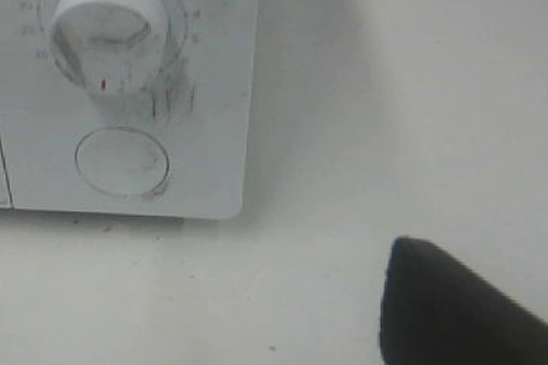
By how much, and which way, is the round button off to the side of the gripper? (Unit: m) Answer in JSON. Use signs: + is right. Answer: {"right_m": -0.021}
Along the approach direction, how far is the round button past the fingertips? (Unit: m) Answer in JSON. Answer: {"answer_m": 0.140}
